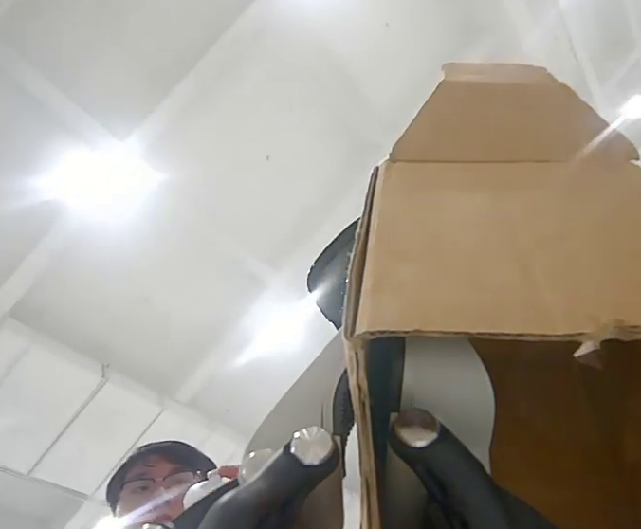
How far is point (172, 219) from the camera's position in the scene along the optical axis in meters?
4.05

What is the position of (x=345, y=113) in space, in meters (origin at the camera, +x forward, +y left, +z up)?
(3.894, -0.229, 1.242)

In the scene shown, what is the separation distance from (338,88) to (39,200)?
248.2cm

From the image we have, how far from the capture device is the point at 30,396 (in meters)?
4.02

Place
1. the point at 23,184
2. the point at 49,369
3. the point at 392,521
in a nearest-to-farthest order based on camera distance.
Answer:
1. the point at 392,521
2. the point at 23,184
3. the point at 49,369

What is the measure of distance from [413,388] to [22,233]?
165.00 inches

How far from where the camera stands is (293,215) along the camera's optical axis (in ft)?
13.60

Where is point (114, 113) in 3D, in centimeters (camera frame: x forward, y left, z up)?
(368.5, 157.6, 116.7)

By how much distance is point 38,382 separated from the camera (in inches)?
157.52

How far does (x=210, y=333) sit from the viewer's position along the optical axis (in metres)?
4.48

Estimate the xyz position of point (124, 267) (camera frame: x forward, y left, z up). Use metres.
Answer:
(4.139, 1.730, -0.025)

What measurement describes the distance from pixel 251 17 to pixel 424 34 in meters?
1.34

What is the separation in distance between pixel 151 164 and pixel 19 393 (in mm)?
2368

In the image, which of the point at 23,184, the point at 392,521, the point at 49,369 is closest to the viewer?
the point at 392,521

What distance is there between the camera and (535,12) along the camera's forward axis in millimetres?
3709

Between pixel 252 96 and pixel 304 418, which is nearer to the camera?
pixel 304 418

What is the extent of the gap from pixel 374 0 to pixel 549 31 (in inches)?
57.14

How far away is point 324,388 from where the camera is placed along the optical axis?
9.8 centimetres

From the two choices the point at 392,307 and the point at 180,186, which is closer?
the point at 392,307

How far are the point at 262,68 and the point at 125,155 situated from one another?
1.28 metres

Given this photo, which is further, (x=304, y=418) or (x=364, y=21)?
(x=364, y=21)

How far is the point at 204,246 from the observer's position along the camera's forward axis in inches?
164.07

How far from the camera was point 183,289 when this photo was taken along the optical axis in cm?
428.6
